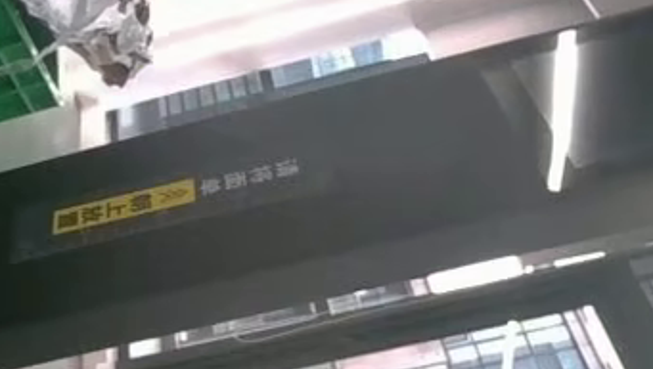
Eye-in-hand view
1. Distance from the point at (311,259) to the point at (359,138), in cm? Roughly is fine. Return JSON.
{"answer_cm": 9}
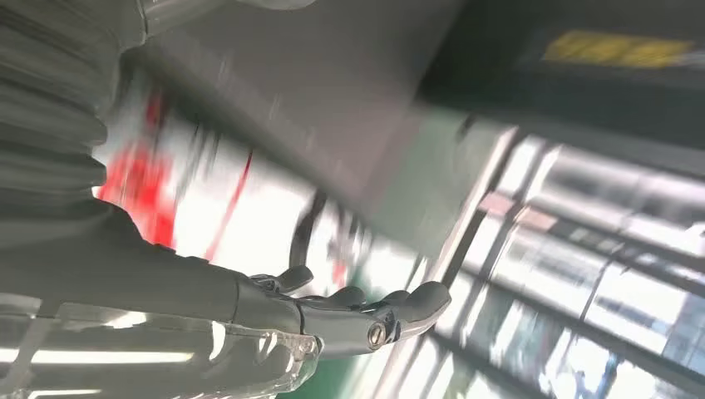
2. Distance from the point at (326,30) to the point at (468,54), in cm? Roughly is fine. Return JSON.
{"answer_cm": 16}
